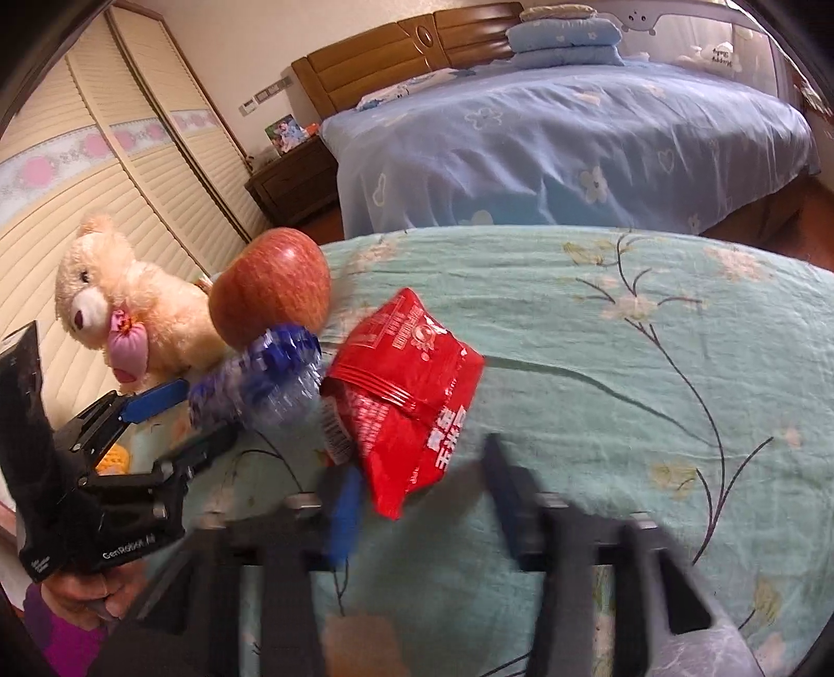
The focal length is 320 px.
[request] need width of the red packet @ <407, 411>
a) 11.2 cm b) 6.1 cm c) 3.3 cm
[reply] b
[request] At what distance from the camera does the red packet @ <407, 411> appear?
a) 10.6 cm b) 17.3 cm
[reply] a
